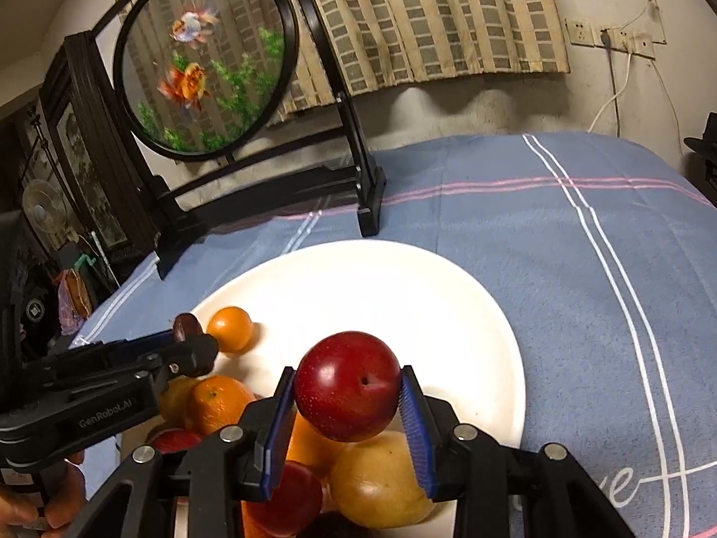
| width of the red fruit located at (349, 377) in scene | 0.04 m |
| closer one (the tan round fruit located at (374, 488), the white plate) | The tan round fruit |
